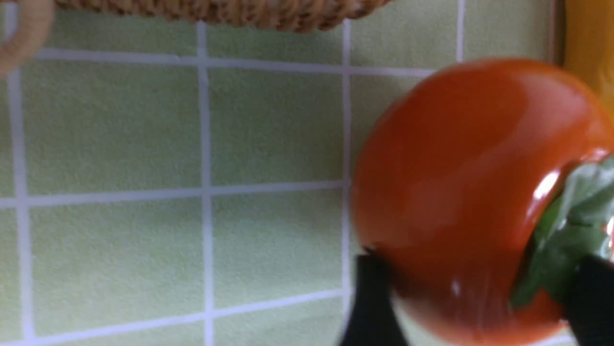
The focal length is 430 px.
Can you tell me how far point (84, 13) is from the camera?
0.117 m

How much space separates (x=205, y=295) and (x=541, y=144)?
101 mm

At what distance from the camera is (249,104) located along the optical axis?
13.6cm

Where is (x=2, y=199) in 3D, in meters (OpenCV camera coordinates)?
(-0.079, 0.005, 0.112)

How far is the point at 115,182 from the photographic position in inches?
4.82

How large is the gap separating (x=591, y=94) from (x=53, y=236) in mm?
143

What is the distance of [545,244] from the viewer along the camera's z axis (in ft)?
0.319

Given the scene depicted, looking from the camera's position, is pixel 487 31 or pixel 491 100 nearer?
pixel 491 100

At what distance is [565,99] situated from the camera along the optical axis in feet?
0.327

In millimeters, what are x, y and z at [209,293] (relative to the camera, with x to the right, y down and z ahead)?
(-31, 36, 134)

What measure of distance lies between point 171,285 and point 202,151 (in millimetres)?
41

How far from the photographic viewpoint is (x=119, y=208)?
4.84 inches

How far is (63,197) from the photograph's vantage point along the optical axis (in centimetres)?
11.7

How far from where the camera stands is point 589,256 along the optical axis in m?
0.101

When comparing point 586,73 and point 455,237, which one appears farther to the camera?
point 586,73

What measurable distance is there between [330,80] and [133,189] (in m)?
0.071

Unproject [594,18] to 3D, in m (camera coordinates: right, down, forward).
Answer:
(0.109, -0.062, 0.167)

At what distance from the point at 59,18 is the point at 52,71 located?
1.4 centimetres

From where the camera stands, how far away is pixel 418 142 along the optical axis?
0.104 m

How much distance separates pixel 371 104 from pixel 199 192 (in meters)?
0.066
